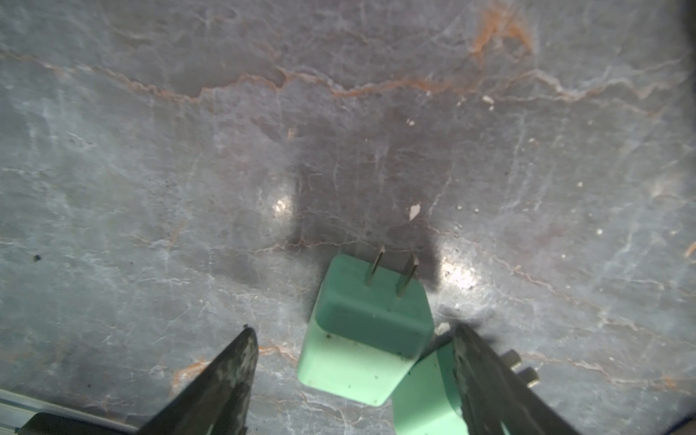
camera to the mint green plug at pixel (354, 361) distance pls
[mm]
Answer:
about 88 mm
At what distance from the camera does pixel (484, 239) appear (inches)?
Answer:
about 3.8 in
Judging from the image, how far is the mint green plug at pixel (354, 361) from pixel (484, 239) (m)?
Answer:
about 0.067 m
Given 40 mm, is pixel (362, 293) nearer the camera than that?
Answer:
no
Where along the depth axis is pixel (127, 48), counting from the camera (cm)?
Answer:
about 7.9 cm
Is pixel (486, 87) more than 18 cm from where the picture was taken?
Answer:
no
